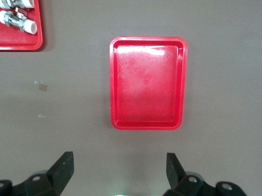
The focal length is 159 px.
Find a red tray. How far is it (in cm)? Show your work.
Location: (147, 83)
Edges: (147, 130), (148, 36)
Size in the image = sqrt((148 - 147)^2 + (130 - 36)^2) = 94 px
True size: about 32.9 cm
Distance = focal length * true size / size in the image = 159 * 32.9 / 94 = 55.6 cm
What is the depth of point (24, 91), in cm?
59.4
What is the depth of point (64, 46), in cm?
56.0
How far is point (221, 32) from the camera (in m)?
0.548
